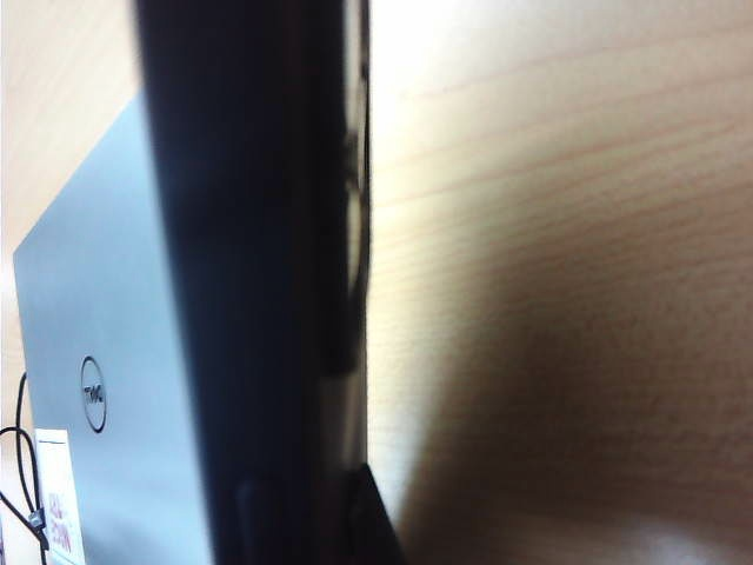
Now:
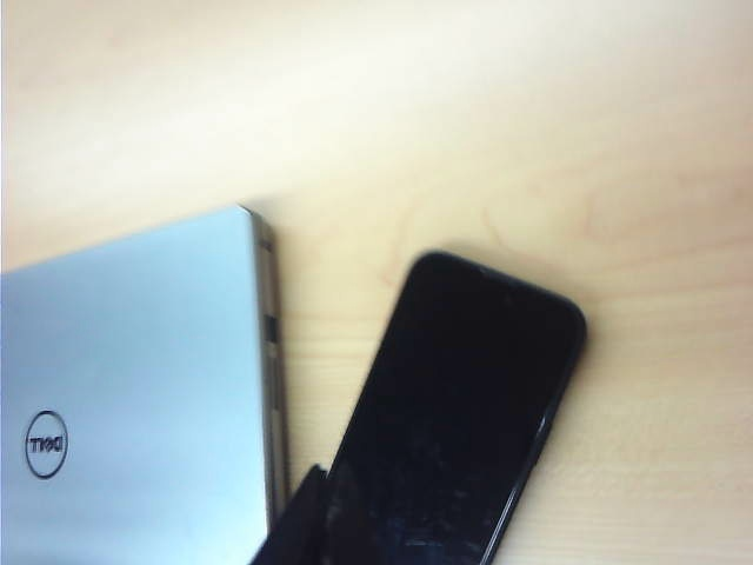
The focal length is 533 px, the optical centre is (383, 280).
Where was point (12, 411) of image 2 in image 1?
[69, 358]
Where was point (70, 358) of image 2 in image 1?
[91, 293]
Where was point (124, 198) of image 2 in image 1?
[120, 87]
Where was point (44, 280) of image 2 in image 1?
[62, 206]
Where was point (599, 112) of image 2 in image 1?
out of view
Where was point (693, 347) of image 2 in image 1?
out of view
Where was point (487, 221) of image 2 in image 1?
out of view
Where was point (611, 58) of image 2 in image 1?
out of view
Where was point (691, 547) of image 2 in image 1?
out of view
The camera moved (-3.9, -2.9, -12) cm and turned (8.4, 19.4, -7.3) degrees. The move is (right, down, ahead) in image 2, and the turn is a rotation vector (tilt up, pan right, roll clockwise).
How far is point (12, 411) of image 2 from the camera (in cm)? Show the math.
In image 1: (69, 358)
Lens distortion: small
Corrected for the turn = (69, 358) rotated by (-8.4, -19.4, 7.3) degrees = (-287, 412)
Disparity in x = -287 − 12 = -299 px
Pixels from centre = -287 − 383 = -670 px
Depth = (focal length × move right − pixels from centre × move ahead) ÷ disparity = (533 × (-3.9) − (-670) × (-12)) ÷ (-299) = (-2078.7 − 8040) ÷ (-299) = -10118.7 ÷ (-299) = 33.8 cm
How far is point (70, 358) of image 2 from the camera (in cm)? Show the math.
In image 1: (91, 293)
Lens distortion: small
Corrected for the turn = (91, 293) rotated by (-8.4, -19.4, 7.3) degrees = (-222, 325)
Disparity in x = -222 − 70 = -292 px
Pixels from centre = -222 − 383 = -605 px
Depth = (focal length × move right − pixels from centre × move ahead) ÷ disparity = (533 × (-3.9) − (-605) × (-12)) ÷ (-292) = (-2078.7 − 7260) ÷ (-292) = -9338.7 ÷ (-292) = 32.0 cm
